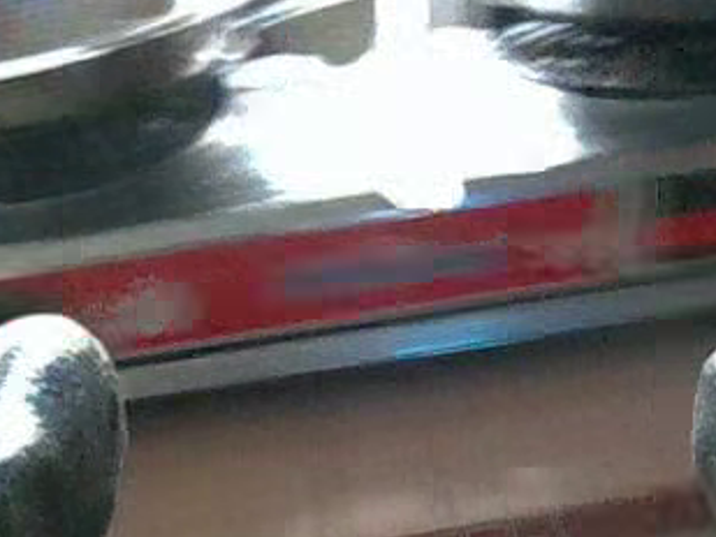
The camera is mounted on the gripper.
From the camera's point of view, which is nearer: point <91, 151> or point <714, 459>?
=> Going with point <714, 459>.
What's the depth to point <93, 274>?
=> It's about 43.9 cm away.
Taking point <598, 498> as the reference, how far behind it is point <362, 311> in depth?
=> Approximately 7.4 cm.
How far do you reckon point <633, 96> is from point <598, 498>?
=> Close to 24.8 cm.
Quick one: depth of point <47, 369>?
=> Its depth is about 8.7 cm.
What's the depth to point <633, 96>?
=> I'd estimate 52.7 cm.
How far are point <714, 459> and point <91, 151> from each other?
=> Close to 45.5 cm.
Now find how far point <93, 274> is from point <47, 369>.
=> Roughly 36.4 cm in a straight line.
